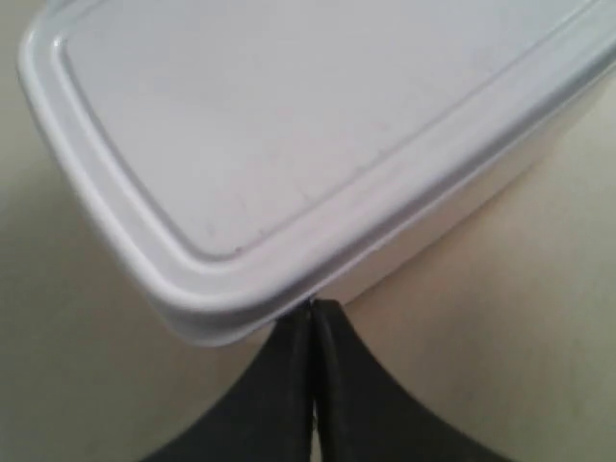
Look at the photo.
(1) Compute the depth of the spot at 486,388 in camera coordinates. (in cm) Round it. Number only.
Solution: 14
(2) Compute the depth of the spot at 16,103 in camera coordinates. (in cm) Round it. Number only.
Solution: 20
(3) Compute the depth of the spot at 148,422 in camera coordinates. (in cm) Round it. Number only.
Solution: 15
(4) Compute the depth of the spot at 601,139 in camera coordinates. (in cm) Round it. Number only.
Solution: 17
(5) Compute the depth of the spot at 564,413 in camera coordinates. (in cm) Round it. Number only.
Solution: 14
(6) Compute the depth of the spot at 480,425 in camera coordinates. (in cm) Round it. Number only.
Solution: 14
